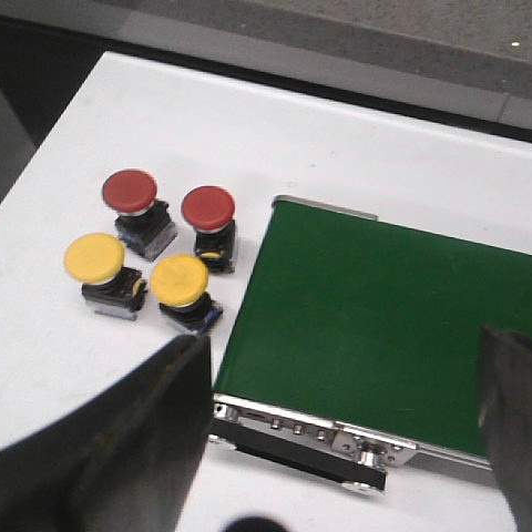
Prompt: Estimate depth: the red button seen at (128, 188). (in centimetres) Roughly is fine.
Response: 39 cm

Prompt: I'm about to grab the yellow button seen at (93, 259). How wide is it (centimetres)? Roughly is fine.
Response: 4 cm

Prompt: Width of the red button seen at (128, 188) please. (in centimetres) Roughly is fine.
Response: 4 cm

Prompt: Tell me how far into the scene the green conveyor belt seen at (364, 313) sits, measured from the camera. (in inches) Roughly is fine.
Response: 14 in

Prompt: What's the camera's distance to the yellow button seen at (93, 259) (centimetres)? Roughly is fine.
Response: 36 cm

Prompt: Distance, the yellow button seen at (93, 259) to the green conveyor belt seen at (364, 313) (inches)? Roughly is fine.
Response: 7 in

